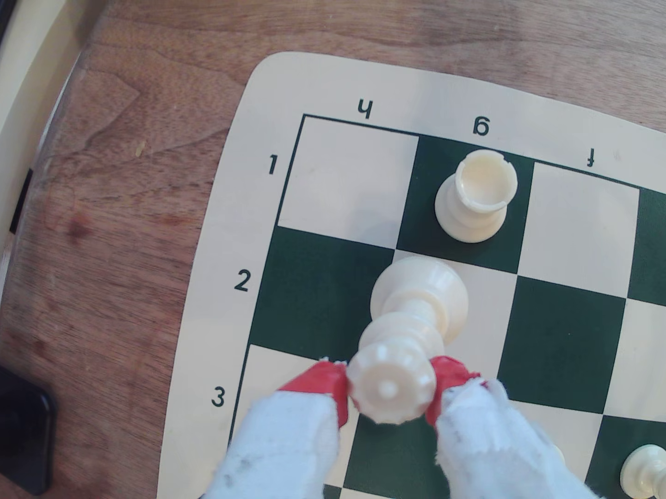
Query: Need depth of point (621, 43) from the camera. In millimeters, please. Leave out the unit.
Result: 170
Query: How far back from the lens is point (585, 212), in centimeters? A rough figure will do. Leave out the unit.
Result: 16
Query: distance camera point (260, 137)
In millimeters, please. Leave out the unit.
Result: 179
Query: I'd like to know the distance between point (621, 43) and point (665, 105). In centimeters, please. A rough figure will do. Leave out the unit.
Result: 3
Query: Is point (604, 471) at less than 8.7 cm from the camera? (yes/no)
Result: No
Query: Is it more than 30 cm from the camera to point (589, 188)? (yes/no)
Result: No
